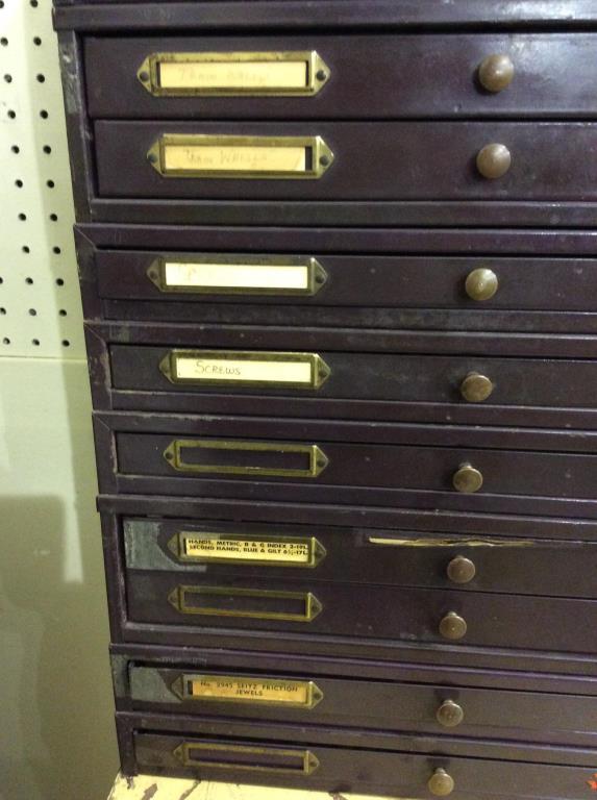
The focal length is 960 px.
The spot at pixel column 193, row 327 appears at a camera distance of 0.437 metres.
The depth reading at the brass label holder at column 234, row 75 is 0.405 metres.
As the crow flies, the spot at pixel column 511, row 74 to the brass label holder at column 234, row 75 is 0.115 metres.
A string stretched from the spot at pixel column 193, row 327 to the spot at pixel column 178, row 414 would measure 0.043 metres.
